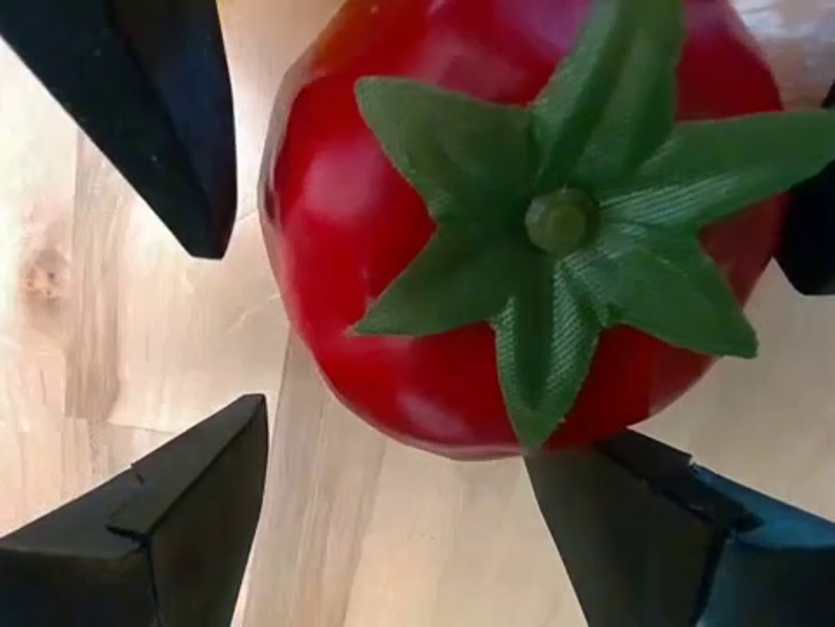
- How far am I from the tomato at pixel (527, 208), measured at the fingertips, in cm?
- 5.8 centimetres from the fingertips.
